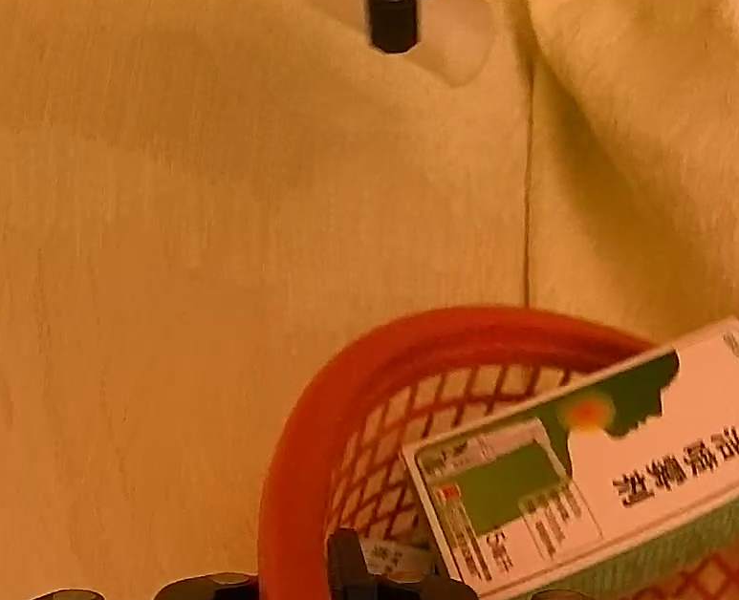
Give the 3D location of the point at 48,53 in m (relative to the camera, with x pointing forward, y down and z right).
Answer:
(0.243, -0.104, -0.125)

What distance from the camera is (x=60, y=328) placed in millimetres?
236

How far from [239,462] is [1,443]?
9.4 cm

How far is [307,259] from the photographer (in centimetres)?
28.9

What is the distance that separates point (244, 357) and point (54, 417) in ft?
0.259

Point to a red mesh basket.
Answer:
(302, 478)

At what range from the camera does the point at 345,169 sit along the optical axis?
303mm

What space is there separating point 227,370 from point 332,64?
0.148 m

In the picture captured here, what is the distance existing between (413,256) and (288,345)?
0.245 ft

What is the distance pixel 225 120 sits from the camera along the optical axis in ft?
0.910

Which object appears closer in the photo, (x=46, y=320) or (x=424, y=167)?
(x=46, y=320)

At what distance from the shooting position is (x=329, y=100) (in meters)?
0.302

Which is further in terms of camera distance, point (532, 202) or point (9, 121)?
point (532, 202)

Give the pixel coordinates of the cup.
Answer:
[457, 30]

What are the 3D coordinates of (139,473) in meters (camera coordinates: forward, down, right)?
(0.246, 0.067, -0.088)

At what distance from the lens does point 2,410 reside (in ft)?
0.733

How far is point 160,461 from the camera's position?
0.250 meters

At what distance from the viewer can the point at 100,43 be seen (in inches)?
9.99
